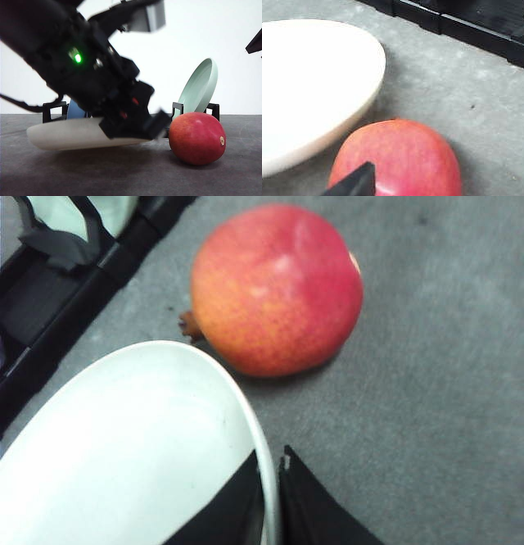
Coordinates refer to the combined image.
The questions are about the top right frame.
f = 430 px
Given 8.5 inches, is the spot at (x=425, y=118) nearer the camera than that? No.
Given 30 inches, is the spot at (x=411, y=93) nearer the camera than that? Yes.
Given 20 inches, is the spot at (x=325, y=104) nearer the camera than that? Yes.
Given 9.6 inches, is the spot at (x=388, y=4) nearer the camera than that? No.
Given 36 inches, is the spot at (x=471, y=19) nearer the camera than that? Yes.
